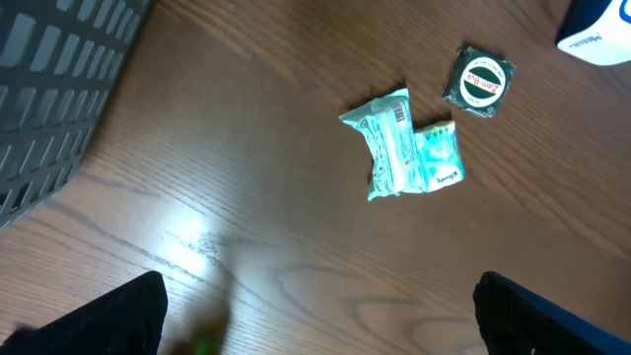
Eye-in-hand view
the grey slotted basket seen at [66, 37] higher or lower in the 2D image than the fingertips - higher
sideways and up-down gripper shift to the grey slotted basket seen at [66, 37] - 6.2 in left / 2.5 in up
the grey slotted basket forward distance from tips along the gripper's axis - 5.8 in
